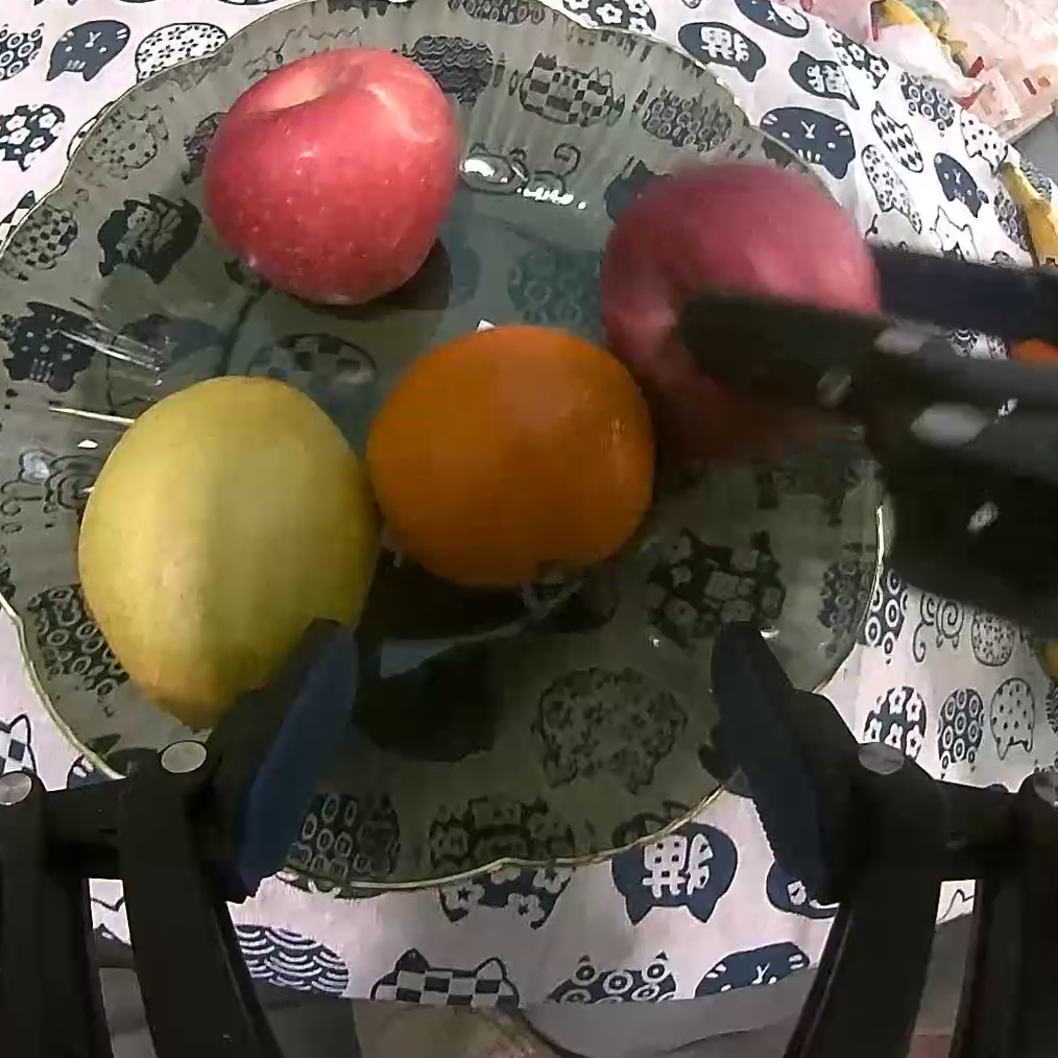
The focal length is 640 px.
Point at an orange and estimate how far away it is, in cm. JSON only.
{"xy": [509, 455], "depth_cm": 12.3}
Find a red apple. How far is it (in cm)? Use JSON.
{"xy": [332, 176], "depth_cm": 13.6}
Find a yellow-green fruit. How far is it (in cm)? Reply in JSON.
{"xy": [220, 542], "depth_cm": 10.7}
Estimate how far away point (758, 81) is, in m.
0.224
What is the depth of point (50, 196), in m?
0.140
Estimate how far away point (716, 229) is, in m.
0.113
